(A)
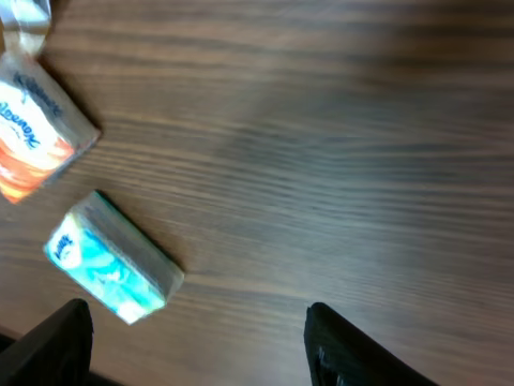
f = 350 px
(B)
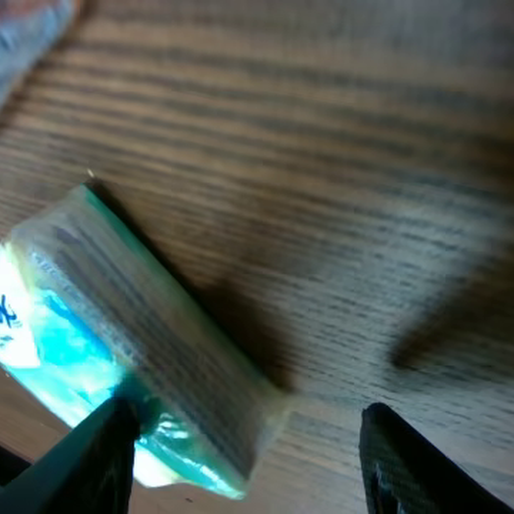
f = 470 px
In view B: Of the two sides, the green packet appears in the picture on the left.
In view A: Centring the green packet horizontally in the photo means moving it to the right.
